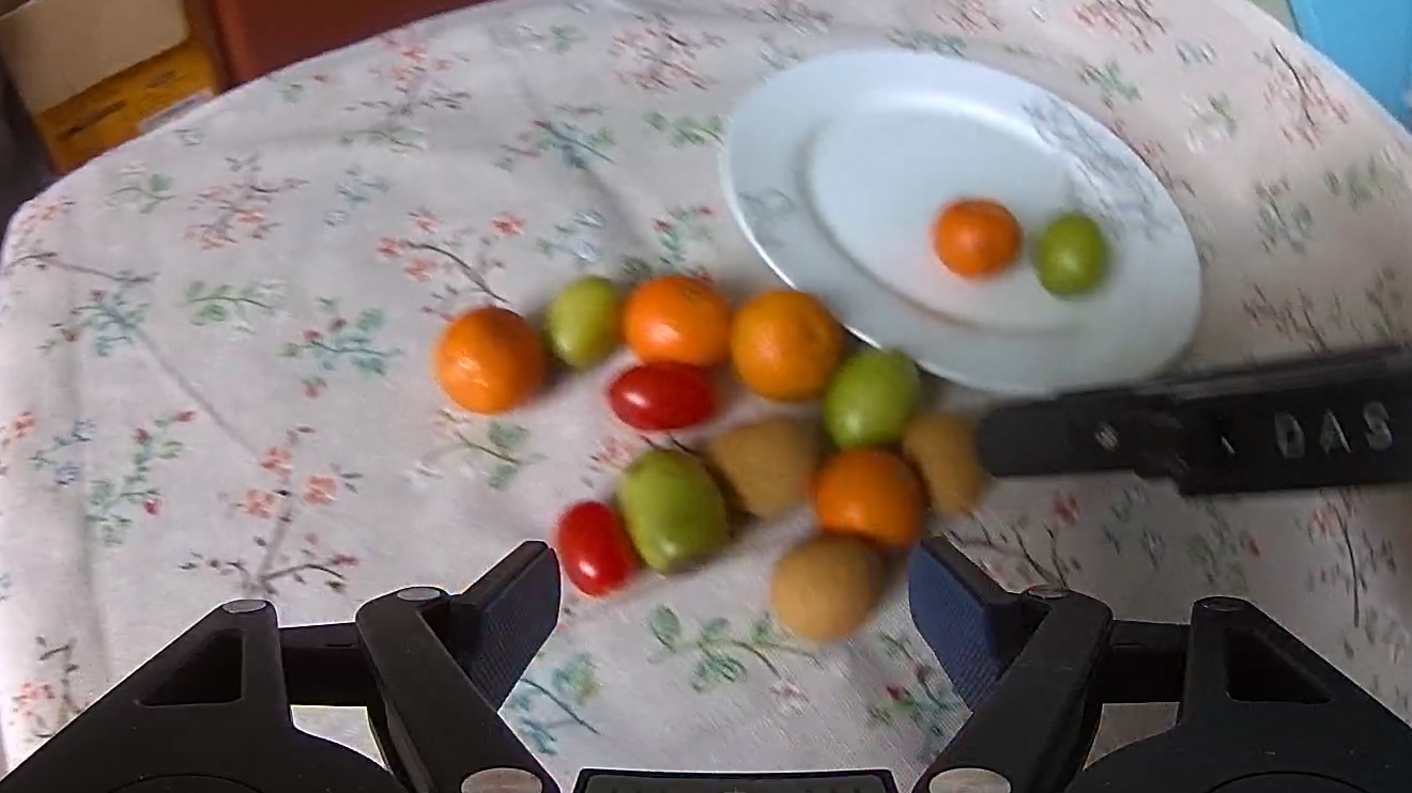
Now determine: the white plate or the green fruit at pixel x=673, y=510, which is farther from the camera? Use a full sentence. Of the white plate and the green fruit at pixel x=673, y=510, the one with the larger depth is the white plate.
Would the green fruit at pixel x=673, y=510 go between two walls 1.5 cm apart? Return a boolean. False
